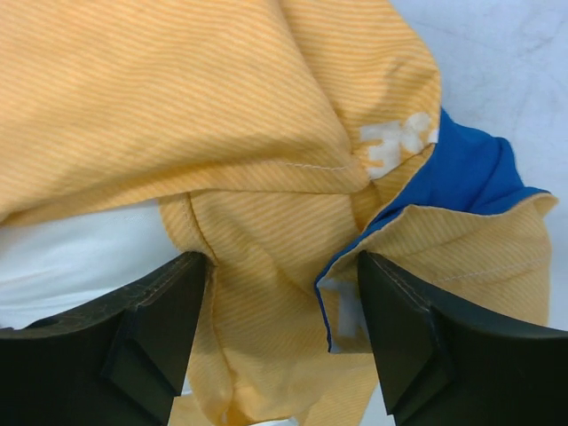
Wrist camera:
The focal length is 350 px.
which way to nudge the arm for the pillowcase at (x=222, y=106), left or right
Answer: Left
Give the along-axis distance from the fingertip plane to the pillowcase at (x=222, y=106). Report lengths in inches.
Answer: 0.4 inches
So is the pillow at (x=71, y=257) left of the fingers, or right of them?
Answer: Left
